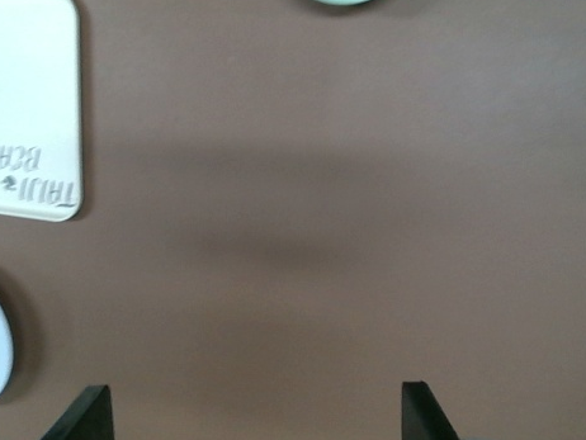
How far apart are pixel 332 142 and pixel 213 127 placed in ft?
0.432

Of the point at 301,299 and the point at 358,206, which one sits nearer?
the point at 358,206

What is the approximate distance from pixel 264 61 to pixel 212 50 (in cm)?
5.9

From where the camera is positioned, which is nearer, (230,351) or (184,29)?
(184,29)

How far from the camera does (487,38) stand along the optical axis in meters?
0.451

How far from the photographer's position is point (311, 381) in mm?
566

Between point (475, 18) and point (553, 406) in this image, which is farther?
point (553, 406)

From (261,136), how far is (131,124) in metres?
0.155

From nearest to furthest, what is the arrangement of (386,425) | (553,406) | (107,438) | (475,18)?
(107,438)
(475,18)
(553,406)
(386,425)

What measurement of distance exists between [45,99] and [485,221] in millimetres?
509

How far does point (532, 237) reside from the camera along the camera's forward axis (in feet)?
1.566

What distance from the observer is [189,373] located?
0.604m

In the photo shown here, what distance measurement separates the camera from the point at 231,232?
0.552 meters

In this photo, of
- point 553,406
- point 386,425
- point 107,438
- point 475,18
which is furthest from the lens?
point 386,425

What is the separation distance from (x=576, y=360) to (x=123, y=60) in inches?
22.51

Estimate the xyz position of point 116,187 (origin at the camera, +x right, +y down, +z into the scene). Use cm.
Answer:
(-20.8, -3.9, 57.5)

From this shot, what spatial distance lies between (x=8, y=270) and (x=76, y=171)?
0.590 feet

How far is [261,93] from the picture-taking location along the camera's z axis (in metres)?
0.511

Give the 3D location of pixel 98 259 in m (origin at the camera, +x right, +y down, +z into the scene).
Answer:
(-0.239, 0.048, 0.601)

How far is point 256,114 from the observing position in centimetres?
51.7

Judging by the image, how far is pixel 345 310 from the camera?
0.538 m

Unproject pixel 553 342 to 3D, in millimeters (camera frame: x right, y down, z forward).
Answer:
(262, 123, 493)

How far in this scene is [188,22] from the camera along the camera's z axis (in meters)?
0.514
